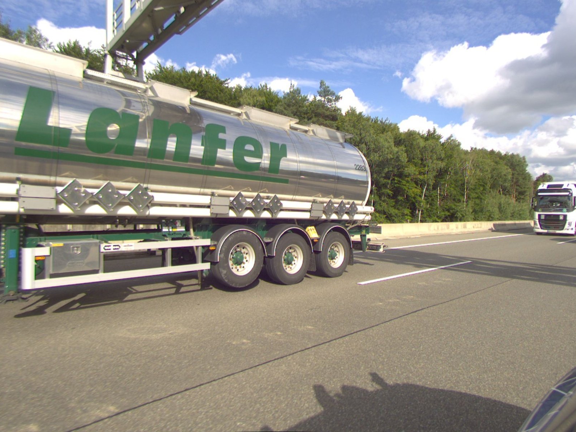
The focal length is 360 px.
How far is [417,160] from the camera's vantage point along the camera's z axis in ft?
214

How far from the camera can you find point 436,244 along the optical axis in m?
17.1

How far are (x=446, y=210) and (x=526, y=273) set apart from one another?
7760cm

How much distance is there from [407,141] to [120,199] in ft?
209

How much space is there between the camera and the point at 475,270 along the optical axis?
954 centimetres

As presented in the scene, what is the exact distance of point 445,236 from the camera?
75.2 feet

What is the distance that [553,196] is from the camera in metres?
28.9

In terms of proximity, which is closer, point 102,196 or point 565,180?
point 102,196

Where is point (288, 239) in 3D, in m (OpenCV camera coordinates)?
(0.00, 0.47, 7.39)

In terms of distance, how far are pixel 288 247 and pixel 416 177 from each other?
2401 inches

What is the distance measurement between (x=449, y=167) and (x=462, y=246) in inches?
2417

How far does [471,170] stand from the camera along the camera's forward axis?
7976 centimetres

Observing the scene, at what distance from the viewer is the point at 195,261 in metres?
8.26

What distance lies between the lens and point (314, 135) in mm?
8313

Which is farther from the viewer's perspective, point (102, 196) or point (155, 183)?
point (155, 183)

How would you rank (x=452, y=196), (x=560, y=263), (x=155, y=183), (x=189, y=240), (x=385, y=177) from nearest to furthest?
(x=155, y=183), (x=189, y=240), (x=560, y=263), (x=385, y=177), (x=452, y=196)

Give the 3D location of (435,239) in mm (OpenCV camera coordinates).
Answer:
(8261, 1266, 20363)

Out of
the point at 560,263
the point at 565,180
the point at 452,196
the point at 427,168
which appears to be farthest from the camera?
the point at 452,196

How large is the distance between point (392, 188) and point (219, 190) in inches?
2265

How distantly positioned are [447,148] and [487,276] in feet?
227

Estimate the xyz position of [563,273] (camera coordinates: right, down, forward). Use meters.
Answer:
(6.96, 1.39, 9.30)

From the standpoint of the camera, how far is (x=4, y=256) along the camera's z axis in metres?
4.62

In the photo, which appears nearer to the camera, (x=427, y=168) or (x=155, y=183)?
(x=155, y=183)
